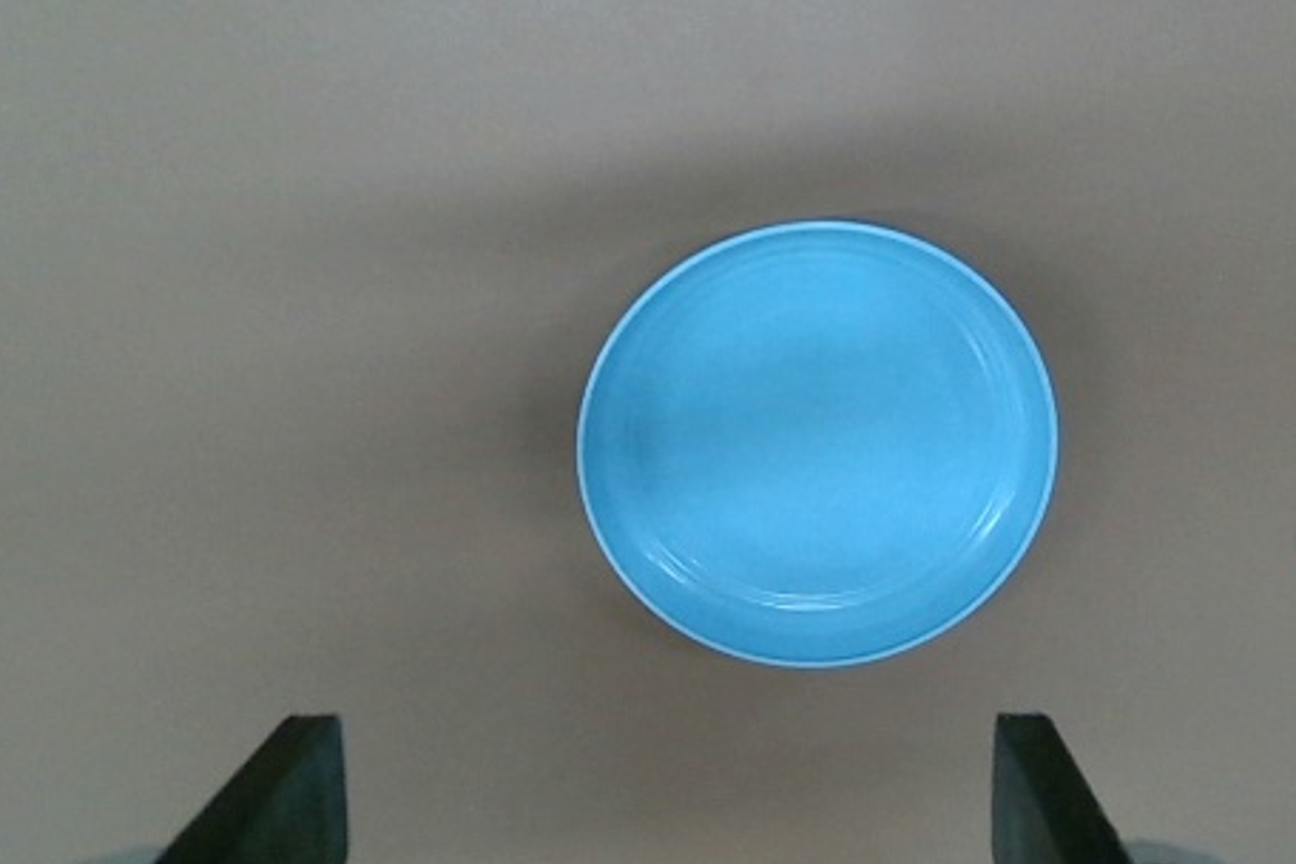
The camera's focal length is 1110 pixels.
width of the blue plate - 19.7 centimeters
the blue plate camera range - 47.1 centimeters
